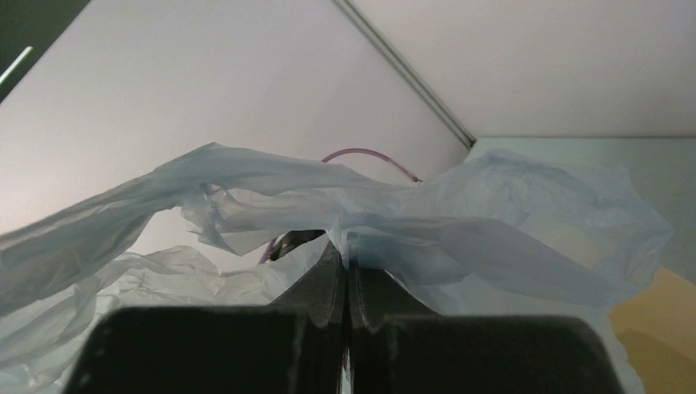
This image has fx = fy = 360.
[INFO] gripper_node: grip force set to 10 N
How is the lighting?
Dim and soft
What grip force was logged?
10 N
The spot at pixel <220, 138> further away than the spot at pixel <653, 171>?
yes
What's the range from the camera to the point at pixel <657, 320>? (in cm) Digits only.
53.1
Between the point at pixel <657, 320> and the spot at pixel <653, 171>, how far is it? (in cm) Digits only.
28.9
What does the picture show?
A dark gripper holds a crumpled, translucent pale plastic sheet or bag in front of plain white and grey surfaces.
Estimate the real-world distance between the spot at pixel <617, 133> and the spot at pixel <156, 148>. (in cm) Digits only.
99.1
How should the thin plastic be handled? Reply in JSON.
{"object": "thin plastic", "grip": "gentle pinch on a fold", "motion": "slow and smooth", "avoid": "sharp tugs that could tear it"}
